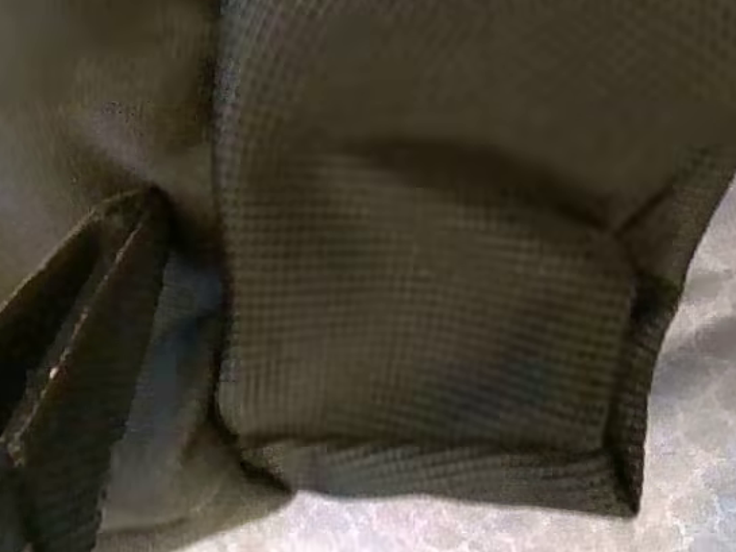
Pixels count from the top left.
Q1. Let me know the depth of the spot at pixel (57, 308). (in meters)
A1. Roughly 0.095 m from the viewpoint.

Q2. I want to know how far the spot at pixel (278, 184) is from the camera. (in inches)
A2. It's roughly 4.4 in from the lens.

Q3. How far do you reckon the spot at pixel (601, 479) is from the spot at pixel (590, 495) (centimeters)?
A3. Just about 0.3 cm.

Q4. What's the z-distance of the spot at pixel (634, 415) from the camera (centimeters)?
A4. Looks like 12.4 cm.

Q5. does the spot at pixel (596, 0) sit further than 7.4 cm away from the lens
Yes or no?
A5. yes

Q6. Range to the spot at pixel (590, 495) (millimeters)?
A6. Depth: 125 mm.

